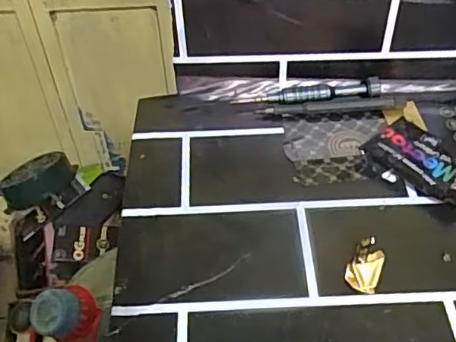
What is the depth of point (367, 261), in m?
0.326
